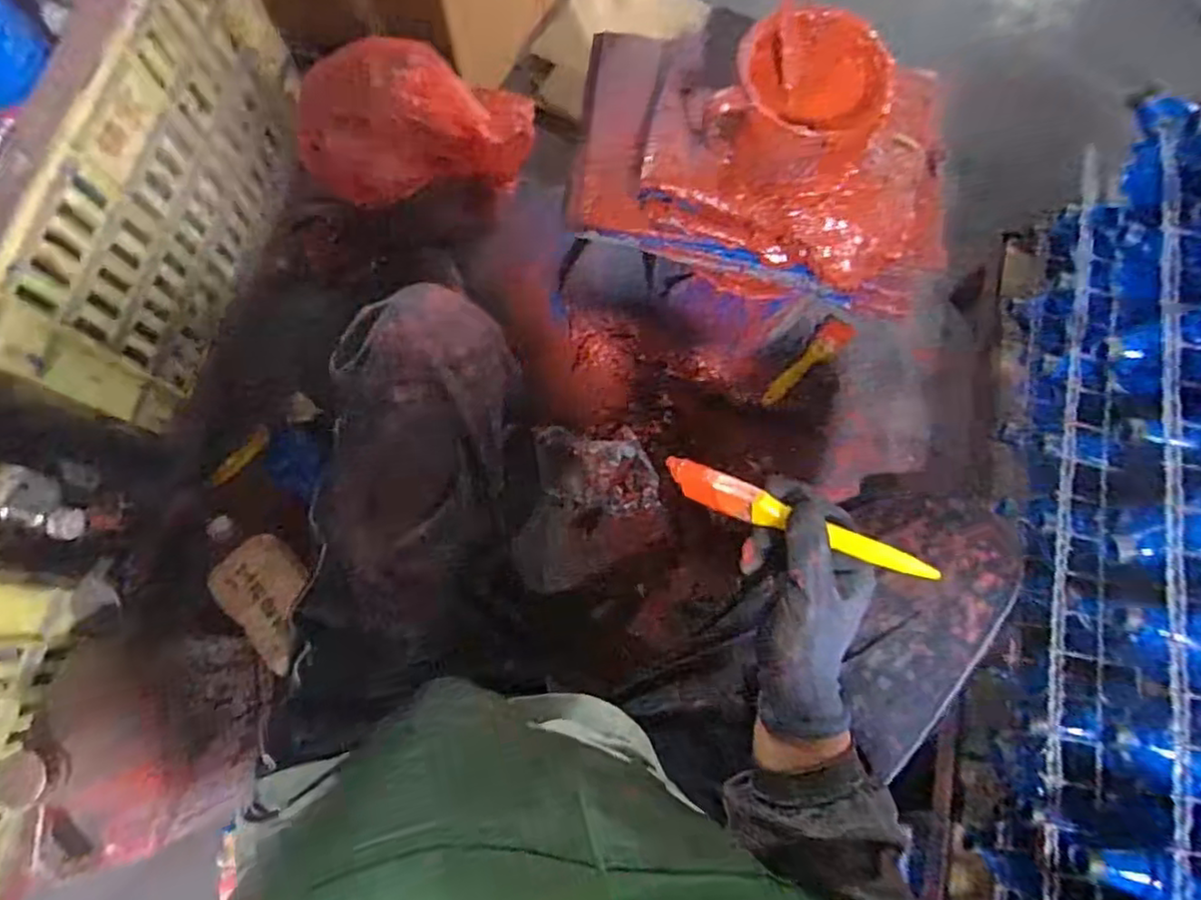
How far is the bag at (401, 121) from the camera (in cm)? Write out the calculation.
Edges: (297, 121), (534, 121)
Actual size across the view ≈ 27.3 cm
Apparent size = 534 − 297 = 237 px
Focal length ≈ 670 px
Depth = focal length × actual size / apparent size = 670 × 27.3 / 237 = 77.2 cm
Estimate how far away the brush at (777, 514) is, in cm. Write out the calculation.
Edges: (668, 471), (940, 580)
Actual size across the view ≈ 19.4 cm
Apparent size = √((940 − 668)² + (580 − 471)²) = 293 px
Depth = focal length × actual size / apparent size = 670 × 19.4 / 293 = 44.4 cm
